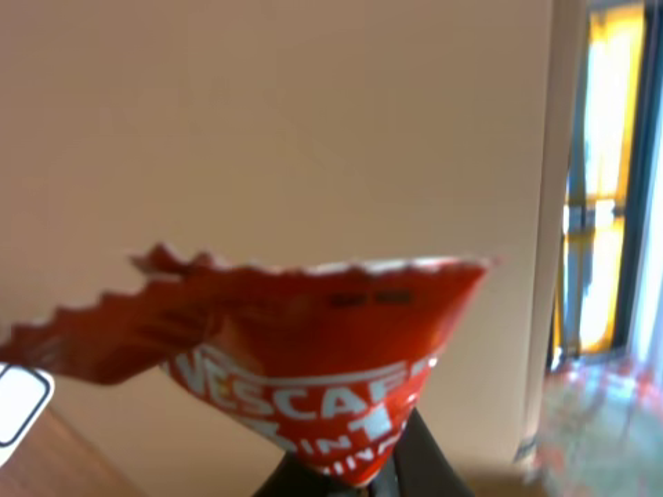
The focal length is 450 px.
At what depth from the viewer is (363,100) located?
466 mm

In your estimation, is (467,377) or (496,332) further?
(467,377)

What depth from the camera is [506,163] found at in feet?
1.676

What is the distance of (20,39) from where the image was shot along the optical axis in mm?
427

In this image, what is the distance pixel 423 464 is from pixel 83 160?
52.2 cm

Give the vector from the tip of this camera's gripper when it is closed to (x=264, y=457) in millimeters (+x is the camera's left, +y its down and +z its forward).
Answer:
(120, 327, 686)

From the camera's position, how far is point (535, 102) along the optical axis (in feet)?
1.555

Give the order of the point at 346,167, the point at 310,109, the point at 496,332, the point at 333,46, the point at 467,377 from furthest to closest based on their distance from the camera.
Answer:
the point at 467,377 → the point at 496,332 → the point at 346,167 → the point at 310,109 → the point at 333,46

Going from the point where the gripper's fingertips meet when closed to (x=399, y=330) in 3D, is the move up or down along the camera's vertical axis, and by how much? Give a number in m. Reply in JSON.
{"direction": "up", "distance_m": 0.023}

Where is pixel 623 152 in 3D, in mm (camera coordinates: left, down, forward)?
(-1195, -393, 1733)

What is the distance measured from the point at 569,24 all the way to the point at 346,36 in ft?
0.751

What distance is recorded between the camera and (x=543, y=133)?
1.618ft

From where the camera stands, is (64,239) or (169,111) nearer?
(169,111)

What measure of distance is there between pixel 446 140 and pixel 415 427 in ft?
1.514

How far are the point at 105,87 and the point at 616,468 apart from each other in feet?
8.747

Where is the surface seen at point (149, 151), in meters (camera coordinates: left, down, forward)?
(0.190, -0.103, 0.487)

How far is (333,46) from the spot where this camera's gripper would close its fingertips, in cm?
41.3

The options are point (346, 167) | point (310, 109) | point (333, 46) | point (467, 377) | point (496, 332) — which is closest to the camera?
point (333, 46)

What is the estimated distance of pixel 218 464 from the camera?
0.785 meters

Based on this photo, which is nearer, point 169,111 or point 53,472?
point 169,111

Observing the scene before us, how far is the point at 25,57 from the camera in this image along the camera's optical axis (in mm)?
434

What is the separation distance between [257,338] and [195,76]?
0.445 meters

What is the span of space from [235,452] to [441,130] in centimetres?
62.0

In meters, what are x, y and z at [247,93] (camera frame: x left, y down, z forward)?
(0.083, -0.156, 0.457)

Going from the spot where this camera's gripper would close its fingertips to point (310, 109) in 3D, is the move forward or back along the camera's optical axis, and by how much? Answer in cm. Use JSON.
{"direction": "forward", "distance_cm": 37.4}

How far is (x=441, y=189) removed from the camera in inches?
20.68

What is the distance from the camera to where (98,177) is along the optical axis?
0.500 metres
